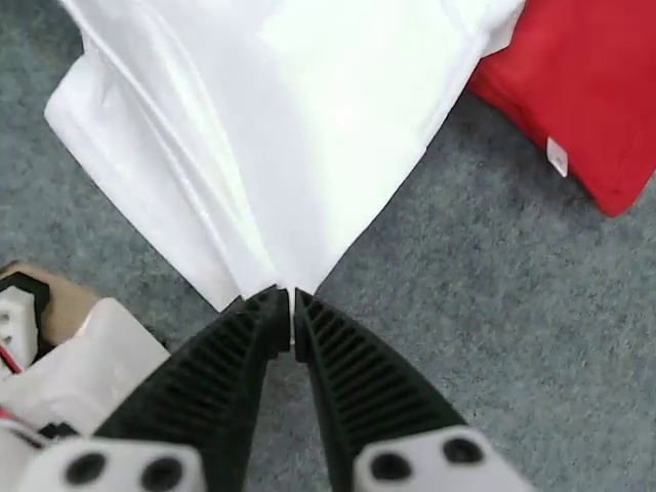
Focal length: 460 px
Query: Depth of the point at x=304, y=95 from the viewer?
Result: It's about 179 millimeters away.
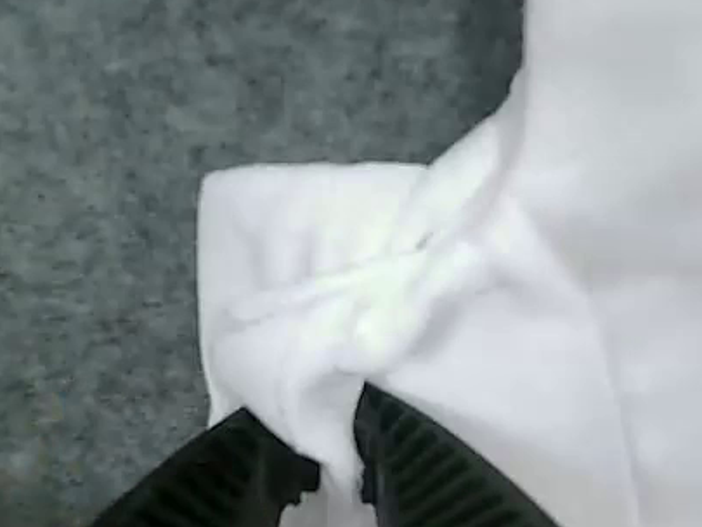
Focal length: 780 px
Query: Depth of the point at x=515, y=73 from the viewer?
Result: It's about 96 millimeters away.
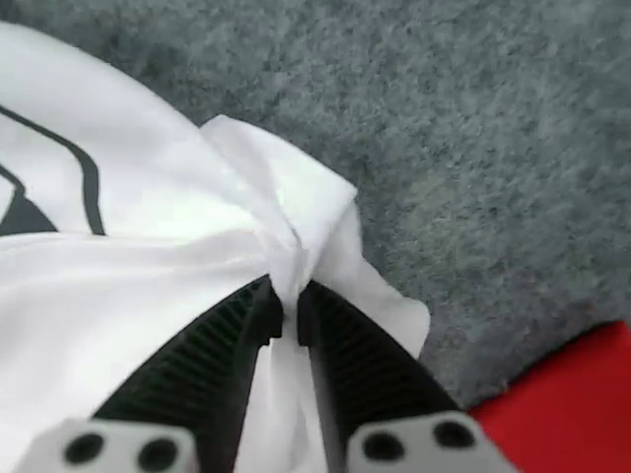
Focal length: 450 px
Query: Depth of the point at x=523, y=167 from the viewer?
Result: It's about 133 millimeters away.
